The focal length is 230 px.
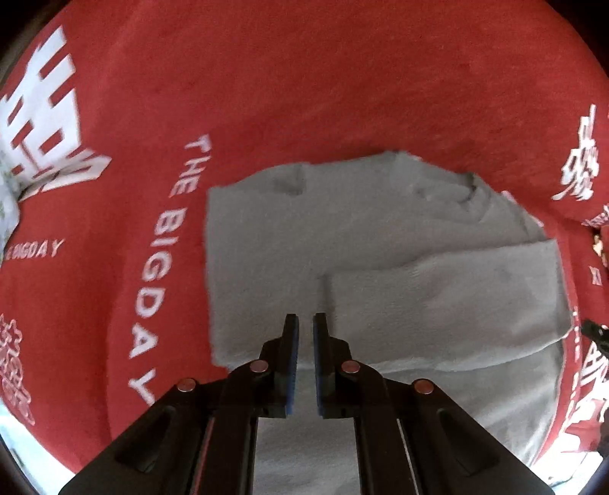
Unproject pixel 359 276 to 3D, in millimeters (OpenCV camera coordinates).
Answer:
(43, 15, 183)

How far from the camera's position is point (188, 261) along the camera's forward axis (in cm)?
20.3

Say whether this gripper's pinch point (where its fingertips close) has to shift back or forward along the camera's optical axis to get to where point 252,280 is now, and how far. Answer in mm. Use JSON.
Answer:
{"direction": "forward", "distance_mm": 46}

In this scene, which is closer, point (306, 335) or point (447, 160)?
point (306, 335)

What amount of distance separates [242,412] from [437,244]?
21.5 cm

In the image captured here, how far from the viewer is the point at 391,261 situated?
193 millimetres

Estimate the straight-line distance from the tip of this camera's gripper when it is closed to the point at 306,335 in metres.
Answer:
0.036

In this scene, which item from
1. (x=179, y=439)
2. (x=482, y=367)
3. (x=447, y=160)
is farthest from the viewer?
(x=447, y=160)

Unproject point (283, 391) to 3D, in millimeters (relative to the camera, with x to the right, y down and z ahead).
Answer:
(-8, 48, 74)

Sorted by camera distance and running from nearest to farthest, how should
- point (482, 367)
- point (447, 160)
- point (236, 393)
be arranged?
1. point (236, 393)
2. point (482, 367)
3. point (447, 160)

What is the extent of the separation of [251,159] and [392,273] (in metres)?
0.196

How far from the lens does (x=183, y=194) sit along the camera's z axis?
237mm

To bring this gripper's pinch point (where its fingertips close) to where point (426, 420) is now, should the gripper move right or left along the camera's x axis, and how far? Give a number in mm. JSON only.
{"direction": "right", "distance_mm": 37}

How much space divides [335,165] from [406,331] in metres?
0.180

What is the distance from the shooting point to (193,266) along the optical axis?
7.89 inches

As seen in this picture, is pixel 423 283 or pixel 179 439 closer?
pixel 179 439

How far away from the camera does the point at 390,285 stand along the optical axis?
17.8 centimetres

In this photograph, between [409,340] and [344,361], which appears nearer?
[344,361]

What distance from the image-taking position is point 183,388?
0.066m

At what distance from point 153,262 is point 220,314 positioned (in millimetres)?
113

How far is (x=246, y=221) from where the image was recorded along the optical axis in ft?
0.645

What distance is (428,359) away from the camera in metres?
0.150

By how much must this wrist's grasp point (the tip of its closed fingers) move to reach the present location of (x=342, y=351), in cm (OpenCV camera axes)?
(1.6, 0.6, -3.6)

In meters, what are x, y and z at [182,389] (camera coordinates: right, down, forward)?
(-0.044, 0.048, 0.065)

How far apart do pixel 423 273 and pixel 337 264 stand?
0.074 meters

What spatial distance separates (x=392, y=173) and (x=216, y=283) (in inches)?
8.29

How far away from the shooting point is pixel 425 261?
185mm
